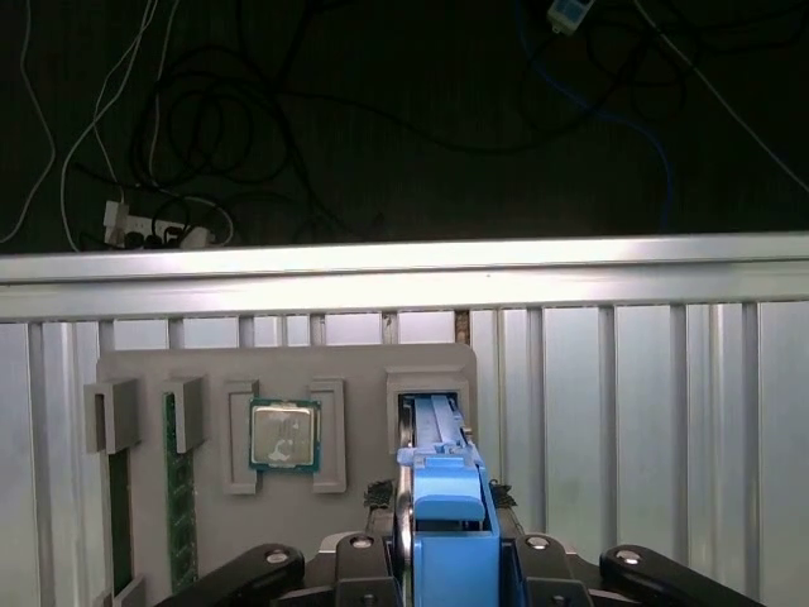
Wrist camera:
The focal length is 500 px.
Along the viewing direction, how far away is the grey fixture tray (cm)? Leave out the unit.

26.7

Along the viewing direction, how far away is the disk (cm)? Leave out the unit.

12.2

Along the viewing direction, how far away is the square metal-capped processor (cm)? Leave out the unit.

25.6

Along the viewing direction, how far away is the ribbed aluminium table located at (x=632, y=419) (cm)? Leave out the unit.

27.4

